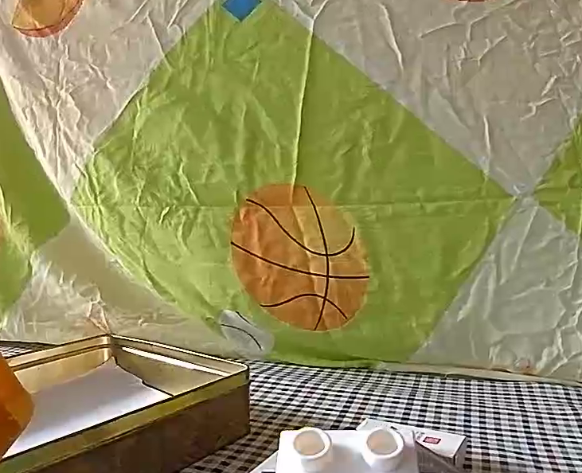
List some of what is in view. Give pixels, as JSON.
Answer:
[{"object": "small white box", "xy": [433, 441]}]

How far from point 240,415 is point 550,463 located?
9.50 inches

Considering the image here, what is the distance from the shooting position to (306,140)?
533 millimetres

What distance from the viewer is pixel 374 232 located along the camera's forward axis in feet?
1.697

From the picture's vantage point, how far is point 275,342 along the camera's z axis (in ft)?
1.835

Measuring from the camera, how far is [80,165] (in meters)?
0.594

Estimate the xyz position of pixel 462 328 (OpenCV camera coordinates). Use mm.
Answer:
(185, 95, 499)

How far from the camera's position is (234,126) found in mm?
549

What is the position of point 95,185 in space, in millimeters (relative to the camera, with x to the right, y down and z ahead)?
(-246, -75, 590)

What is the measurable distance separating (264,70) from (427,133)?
0.195 metres

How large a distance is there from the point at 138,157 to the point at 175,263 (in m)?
0.139

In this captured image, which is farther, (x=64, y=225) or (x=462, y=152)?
(x=64, y=225)

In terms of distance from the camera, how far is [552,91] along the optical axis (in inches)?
18.94

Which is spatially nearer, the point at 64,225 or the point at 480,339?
the point at 480,339

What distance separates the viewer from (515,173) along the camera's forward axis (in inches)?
19.21

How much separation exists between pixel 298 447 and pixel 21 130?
701mm

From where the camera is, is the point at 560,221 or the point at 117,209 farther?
the point at 117,209

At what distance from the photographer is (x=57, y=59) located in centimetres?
60.0
